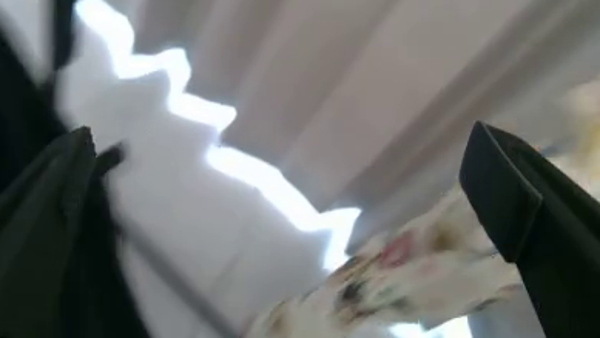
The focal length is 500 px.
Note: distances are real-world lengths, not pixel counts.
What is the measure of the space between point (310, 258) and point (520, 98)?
0.612 m

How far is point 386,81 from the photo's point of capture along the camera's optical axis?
936 millimetres

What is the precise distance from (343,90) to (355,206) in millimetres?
296

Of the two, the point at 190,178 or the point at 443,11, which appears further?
the point at 190,178

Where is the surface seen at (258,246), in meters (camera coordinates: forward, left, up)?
(1.186, 0.102, -0.183)

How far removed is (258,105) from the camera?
114.9 centimetres

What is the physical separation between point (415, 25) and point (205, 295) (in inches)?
27.53

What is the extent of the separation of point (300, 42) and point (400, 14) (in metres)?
0.216

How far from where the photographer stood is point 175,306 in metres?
1.054

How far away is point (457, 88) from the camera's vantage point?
2.881ft

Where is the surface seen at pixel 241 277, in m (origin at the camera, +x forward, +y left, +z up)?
(1.140, 0.137, -0.247)

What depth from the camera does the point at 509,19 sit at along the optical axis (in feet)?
2.530

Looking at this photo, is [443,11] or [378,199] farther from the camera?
[378,199]

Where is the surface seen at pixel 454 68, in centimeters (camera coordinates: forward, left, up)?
(85.6, -25.4, 16.8)

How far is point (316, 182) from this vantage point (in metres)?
1.184

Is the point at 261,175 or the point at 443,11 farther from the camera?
the point at 261,175

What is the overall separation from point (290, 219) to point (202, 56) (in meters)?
0.457

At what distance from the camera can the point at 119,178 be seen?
1.118m

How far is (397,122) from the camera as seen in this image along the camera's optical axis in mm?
976

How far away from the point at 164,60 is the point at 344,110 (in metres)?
0.531

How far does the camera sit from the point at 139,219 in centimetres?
109.8
